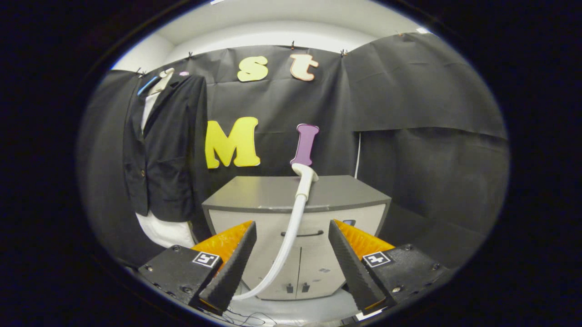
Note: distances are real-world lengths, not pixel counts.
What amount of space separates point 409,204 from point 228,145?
0.983 metres

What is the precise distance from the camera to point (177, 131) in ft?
1.119

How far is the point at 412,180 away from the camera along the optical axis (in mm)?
486

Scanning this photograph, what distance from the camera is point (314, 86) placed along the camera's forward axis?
0.768 m

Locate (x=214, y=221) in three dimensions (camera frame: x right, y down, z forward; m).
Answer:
(-0.214, 0.172, 0.320)

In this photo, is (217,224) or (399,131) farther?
(399,131)

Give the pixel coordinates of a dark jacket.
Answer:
(163, 150)

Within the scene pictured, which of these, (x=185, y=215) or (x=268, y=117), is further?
(x=268, y=117)

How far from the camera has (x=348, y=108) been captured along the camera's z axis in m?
0.778

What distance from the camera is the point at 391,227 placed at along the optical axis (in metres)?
0.570

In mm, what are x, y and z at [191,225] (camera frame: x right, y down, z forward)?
(-367, 244, 374)

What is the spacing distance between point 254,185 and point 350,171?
1.923 feet

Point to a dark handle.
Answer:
(302, 234)

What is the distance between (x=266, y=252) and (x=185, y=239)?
0.961ft

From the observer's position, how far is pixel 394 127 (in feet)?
1.758

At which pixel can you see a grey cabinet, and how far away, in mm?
[261, 192], 435 mm

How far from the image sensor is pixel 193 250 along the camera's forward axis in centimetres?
6.4

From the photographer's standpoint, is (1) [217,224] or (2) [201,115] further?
(2) [201,115]

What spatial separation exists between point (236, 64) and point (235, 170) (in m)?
0.804

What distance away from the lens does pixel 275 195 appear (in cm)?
41.6
